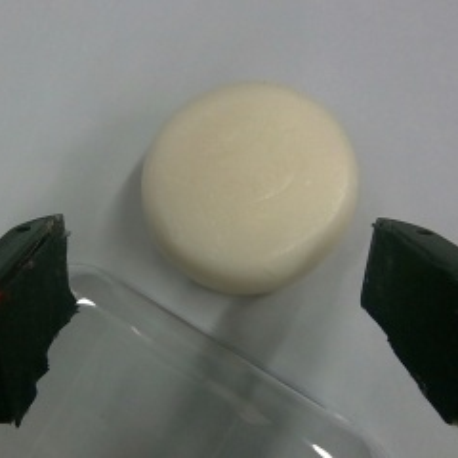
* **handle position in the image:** no handle in view
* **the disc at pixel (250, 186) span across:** 7 centimetres
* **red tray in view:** no
